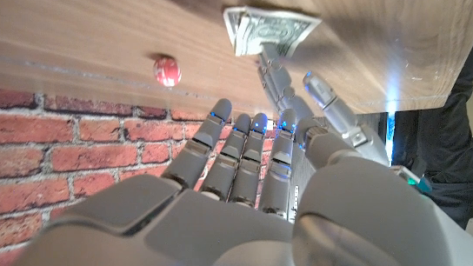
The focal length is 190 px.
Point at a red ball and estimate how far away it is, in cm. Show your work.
Pixel: (166, 67)
Endpoints: (157, 77), (178, 66)
Apparent span = sqrt((178 - 157)^2 + (77 - 66)^2) = 24 px
Physical span: about 2.9 cm
Distance from the camera = focal length * physical span / apparent span = 190 * 2.9 / 24 = 23.0 cm
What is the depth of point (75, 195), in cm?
50.1
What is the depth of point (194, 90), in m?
0.421
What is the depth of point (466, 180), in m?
0.919
